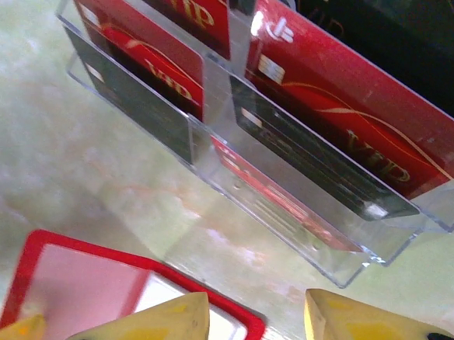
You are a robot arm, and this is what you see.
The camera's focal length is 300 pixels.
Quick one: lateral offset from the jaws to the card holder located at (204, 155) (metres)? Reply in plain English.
Relative to the jaws, the side-to-side position of the card holder located at (204, 155) is 0.031 metres to the left.

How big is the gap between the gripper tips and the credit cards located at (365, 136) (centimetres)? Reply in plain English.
From the end effector fingertips to the credit cards located at (365, 136) it is 7.0 centimetres.

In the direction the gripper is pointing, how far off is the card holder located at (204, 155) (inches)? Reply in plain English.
The forward offset of the card holder located at (204, 155) from the gripper's fingertips along the approach axis is 4.6 inches.

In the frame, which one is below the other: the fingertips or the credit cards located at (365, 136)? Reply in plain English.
In the frame, the fingertips are below the credit cards located at (365, 136).

